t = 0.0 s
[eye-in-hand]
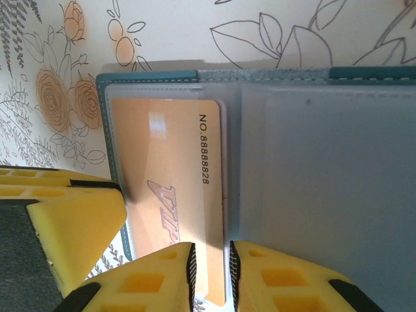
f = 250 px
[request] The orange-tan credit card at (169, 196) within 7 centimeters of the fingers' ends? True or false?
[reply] True
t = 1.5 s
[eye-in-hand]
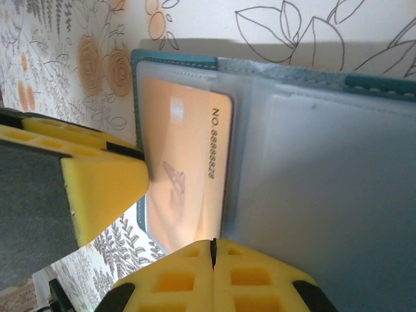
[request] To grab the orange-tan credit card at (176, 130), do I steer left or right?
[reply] To line up with the orange-tan credit card at (176, 130), the gripper must shift left.
